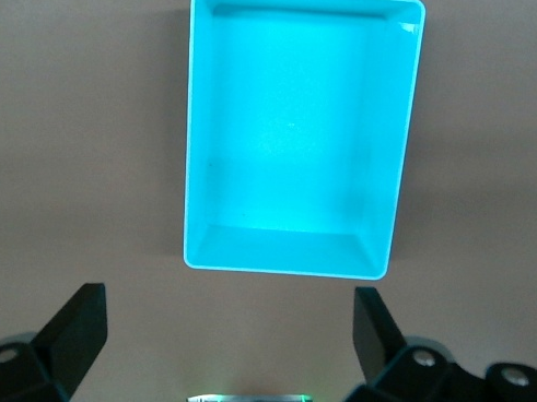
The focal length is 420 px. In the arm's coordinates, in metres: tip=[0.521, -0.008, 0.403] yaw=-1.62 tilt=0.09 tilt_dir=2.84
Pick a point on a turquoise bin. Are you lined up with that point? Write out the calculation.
Turquoise bin: at (301, 74)
Going straight down, the gripper lands at: (256, 127)
Offset right in the picture ≈ 0.056 m
Offset up in the picture ≈ 0.067 m
Picture right, in the arm's axes = (cos(yaw), sin(yaw)) = (cos(-1.62), sin(-1.62)) = (-0.049, -0.999)
Picture up, in the arm's axes = (-sin(yaw), cos(yaw)) = (0.999, -0.049)
Move = offset right × picture right + offset up × picture up = 0.056 × (-0.049, -0.999) + 0.067 × (0.999, -0.049) = (0.064, -0.059) m
Goal = tip + move = (0.521, -0.008) + (0.064, -0.059) = (0.585, -0.067) m
Distance to move = √(0.064² + (-0.059)²) = 0.087 m
Lined up (within 0.02 m)? 0.087 ≥ 0.02, so no
